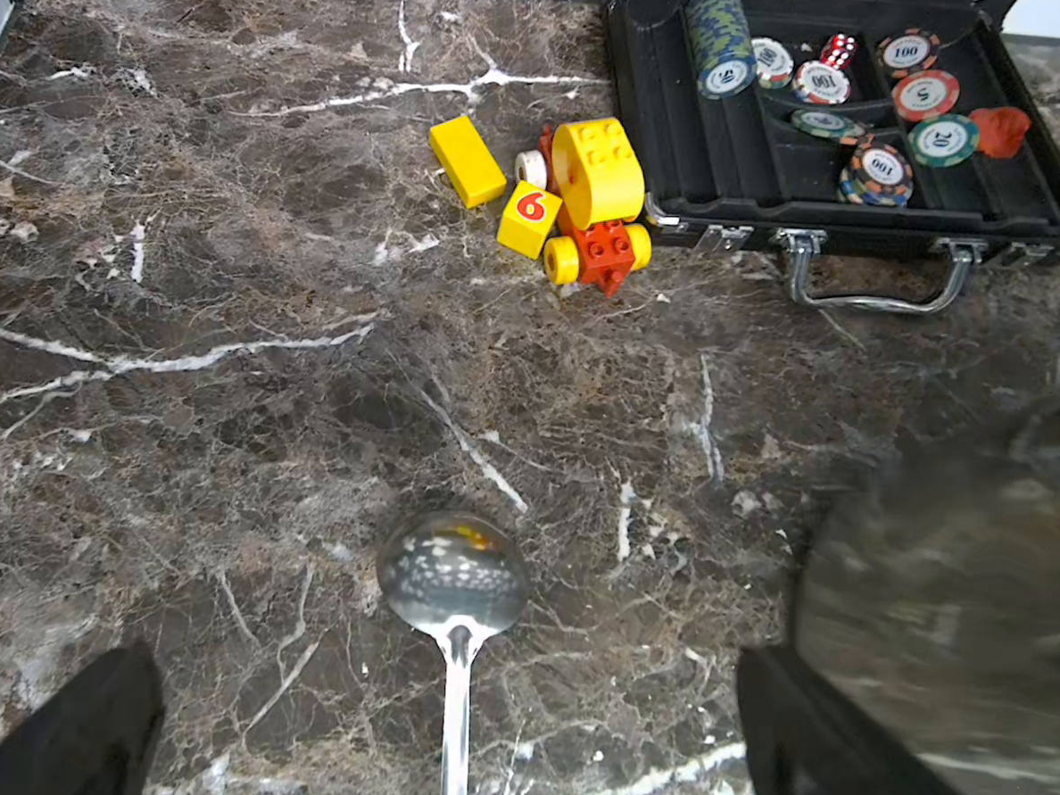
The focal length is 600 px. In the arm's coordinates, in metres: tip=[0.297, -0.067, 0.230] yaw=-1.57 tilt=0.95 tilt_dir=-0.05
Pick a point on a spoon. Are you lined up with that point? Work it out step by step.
Spoon: pixel (451, 568)
Where the gripper would land if it went straight down: (409, 668)
Error right in the picture ≈ 0.017 m
Error up in the picture ≈ 0.038 m
Picture right, in the arm's axes = (cos(yaw), sin(yaw)) = (cos(-1.57), sin(-1.57)) = (0.001, -1.000)
Picture up, in the arm's axes = (-sin(yaw), cos(yaw)) = (1.000, 0.001)
Move = error right · picture right + error up · picture up = 0.017 · (0.001, -1.000) + 0.038 · (1.000, 0.001) = (0.038, -0.017) m
Goal = tip + move = (0.297, -0.067) + (0.038, -0.017) = (0.335, -0.084) m
Distance to move = √(0.038² + (-0.017)²) = 0.042 m
Lined up (within 0.02 m)? 0.042 ≥ 0.02, so no
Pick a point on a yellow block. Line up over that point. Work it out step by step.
Yellow block: pixel (474, 175)
Where the gripper would land if it went straight down: (409, 668)
Error right in the picture ≈ 0.034 m
Error up in the picture ≈ 0.269 m
Picture right, in the arm's axes = (cos(yaw), sin(yaw)) = (cos(-1.57), sin(-1.57)) = (0.001, -1.000)
Picture up, in the arm's axes = (-sin(yaw), cos(yaw)) = (1.000, 0.001)
Move = error right · picture right + error up · picture up = 0.034 · (0.001, -1.000) + 0.269 · (1.000, 0.001) = (0.269, -0.034) m
Goal = tip + move = (0.297, -0.067) + (0.269, -0.034) = (0.566, -0.101) m
Distance to move = √(0.269² + (-0.034)²) = 0.271 m
Lined up before the move (within 0.02 m)? 0.271 ≥ 0.02, so no
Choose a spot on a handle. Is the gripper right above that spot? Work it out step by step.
Handle: pixel (801, 242)
Where the gripper would land if it went straight down: (409, 668)
Error right in the picture ≈ 0.234 m
Error up in the picture ≈ 0.218 m
Picture right, in the arm's axes = (cos(yaw), sin(yaw)) = (cos(-1.57), sin(-1.57)) = (0.001, -1.000)
Picture up, in the arm's axes = (-sin(yaw), cos(yaw)) = (1.000, 0.001)
Move = error right · picture right + error up · picture up = 0.234 · (0.001, -1.000) + 0.218 · (1.000, 0.001) = (0.218, -0.234) m
Goal = tip + move = (0.297, -0.067) + (0.218, -0.234) = (0.515, -0.301) m
Distance to move = √(0.218² + (-0.234)²) = 0.320 m
Lined up (within 0.02 m)? 0.320 ≥ 0.02, so no
